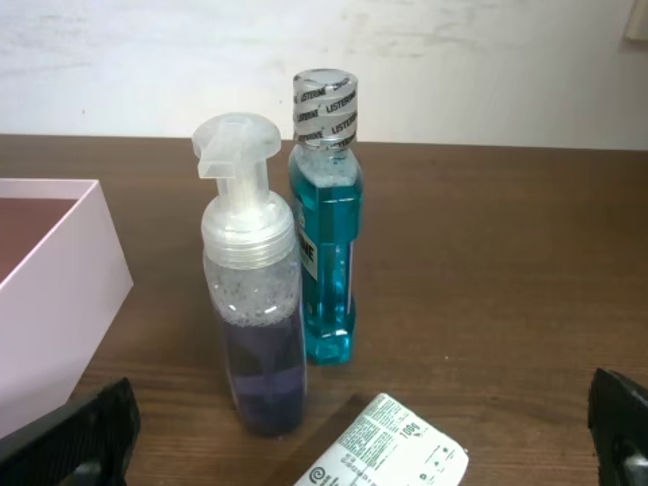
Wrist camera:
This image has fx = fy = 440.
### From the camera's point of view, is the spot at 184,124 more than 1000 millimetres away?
no

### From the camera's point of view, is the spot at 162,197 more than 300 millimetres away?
yes

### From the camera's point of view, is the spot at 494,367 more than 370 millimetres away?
no

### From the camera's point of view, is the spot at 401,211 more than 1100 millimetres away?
no

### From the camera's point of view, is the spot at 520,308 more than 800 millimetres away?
no

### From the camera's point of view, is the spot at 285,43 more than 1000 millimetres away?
no

